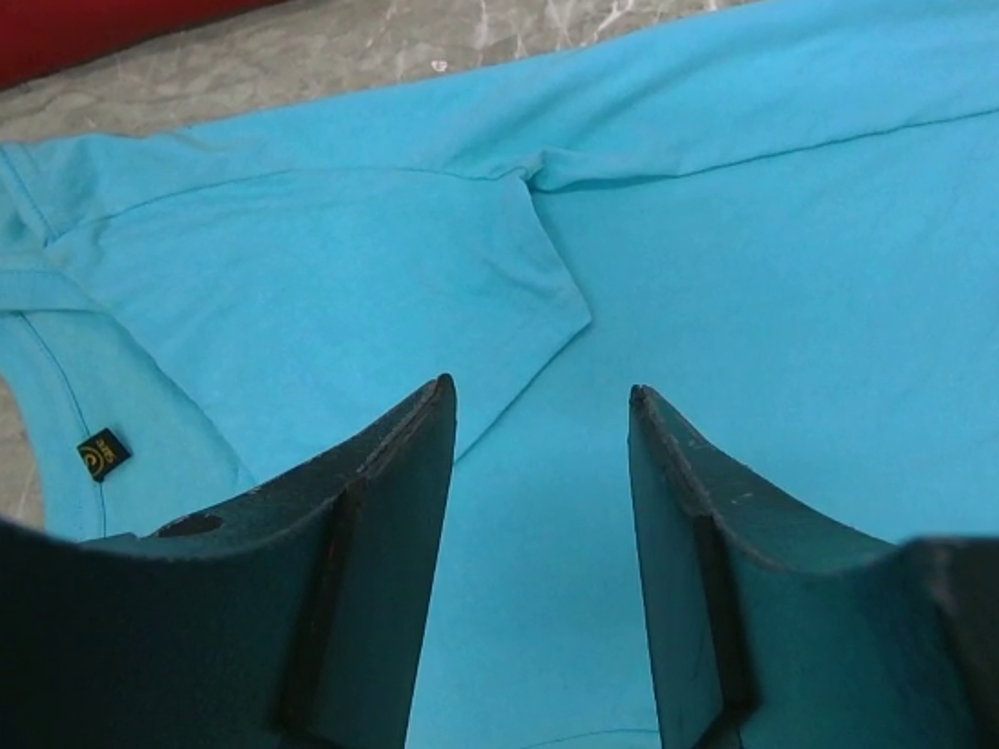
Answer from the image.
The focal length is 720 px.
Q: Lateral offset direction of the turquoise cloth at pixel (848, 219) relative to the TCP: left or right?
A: Right
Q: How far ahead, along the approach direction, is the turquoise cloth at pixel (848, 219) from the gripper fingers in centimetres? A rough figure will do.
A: 19 cm
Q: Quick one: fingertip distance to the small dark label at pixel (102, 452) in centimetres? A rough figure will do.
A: 24 cm
